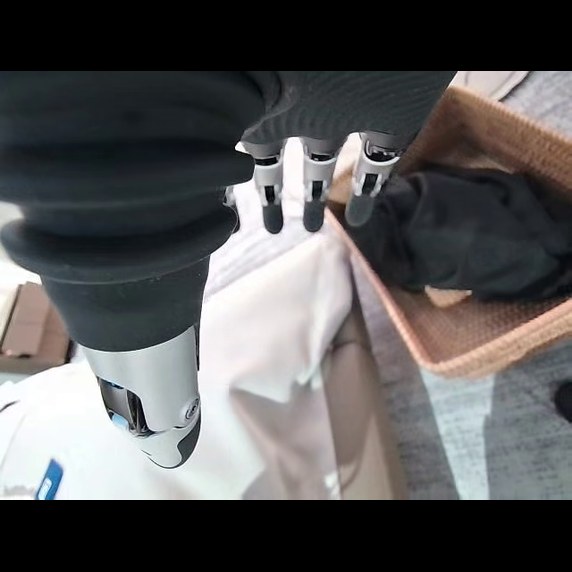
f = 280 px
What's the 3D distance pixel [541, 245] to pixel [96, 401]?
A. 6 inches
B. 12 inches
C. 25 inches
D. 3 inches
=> C.
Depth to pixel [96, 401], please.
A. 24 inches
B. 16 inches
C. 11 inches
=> B.
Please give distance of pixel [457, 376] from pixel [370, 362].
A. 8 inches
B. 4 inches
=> B.
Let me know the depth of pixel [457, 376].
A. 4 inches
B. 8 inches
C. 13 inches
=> C.
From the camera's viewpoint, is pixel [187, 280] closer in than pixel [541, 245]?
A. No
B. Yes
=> B.
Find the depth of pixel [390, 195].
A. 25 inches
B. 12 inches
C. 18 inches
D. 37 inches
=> C.
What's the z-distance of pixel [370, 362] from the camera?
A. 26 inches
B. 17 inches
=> B.
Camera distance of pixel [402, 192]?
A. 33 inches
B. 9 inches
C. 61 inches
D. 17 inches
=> D.
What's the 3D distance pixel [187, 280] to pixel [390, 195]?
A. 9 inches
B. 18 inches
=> B.
